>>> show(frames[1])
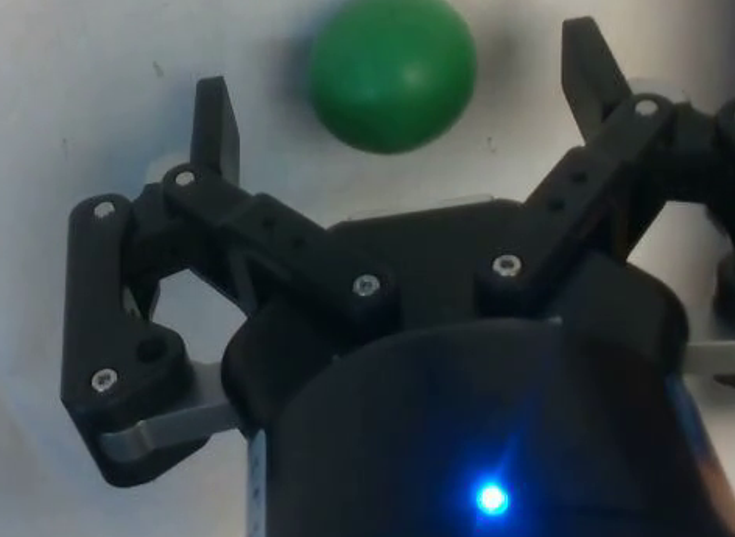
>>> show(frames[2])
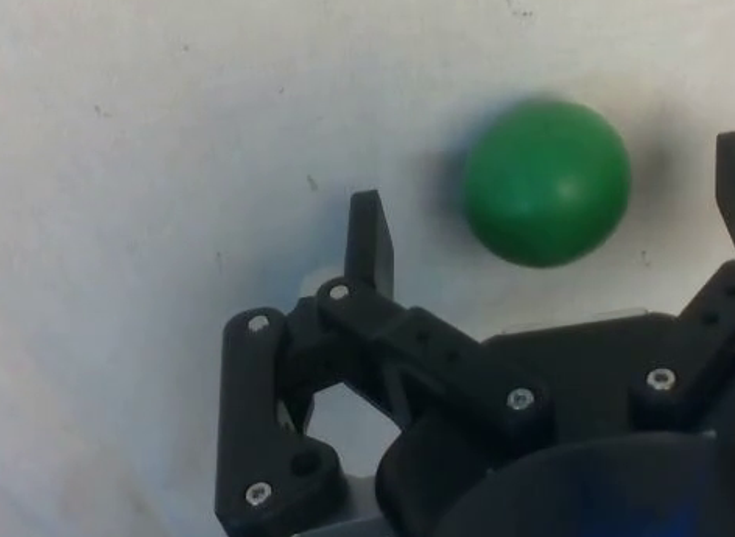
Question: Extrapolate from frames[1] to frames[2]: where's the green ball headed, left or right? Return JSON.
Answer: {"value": "right"}

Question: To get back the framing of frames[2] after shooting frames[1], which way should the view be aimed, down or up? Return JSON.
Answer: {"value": "up"}

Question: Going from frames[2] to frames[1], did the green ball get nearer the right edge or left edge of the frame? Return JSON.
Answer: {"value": "left edge"}

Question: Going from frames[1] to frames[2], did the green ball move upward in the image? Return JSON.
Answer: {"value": "no"}

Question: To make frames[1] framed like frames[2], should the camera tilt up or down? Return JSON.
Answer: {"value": "up"}

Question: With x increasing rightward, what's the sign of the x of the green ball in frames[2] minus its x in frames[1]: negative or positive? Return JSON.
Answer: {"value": "positive"}

